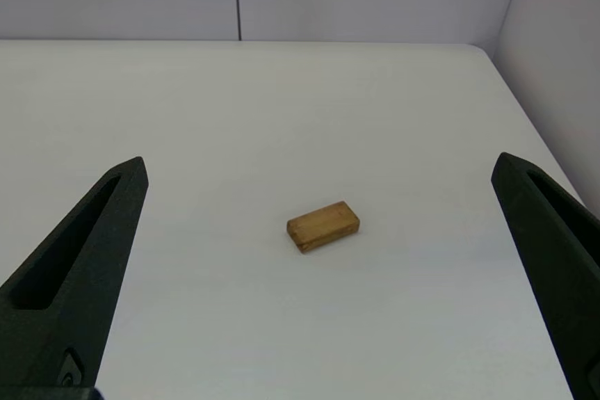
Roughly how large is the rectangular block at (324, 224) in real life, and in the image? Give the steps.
Physical span ≈ 6.2 cm
Opposite edges: (292, 238), (354, 213)
Span in the image = √((354 − 292)² + (238 − 213)²) = 67 px
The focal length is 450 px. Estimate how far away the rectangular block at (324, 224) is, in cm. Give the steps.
Depth = focal length × physical span ÷ span in the image = 450 × 6.2 ÷ 67 = 41.6 cm
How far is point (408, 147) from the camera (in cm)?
51.7
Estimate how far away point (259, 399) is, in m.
0.30
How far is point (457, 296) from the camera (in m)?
0.36
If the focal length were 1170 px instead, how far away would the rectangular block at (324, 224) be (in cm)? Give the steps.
Depth = focal length × physical span ÷ span in the image = 1170 × 6.2 ÷ 67 = 108.3 cm
